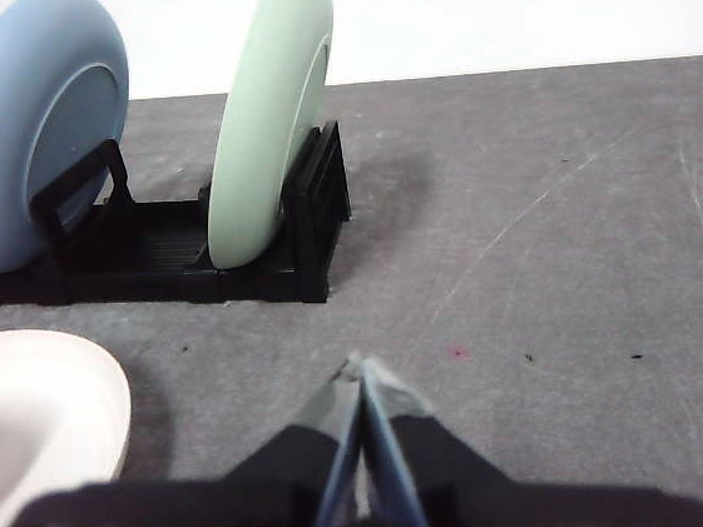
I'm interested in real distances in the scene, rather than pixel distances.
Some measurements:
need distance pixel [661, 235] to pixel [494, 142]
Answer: 20.2 centimeters
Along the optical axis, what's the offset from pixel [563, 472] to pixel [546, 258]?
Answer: 12.9 centimeters
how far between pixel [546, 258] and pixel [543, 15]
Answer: 44.3 centimeters
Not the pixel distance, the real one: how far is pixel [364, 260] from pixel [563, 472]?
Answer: 19.6 centimeters
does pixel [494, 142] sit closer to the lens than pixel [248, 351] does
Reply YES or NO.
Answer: NO
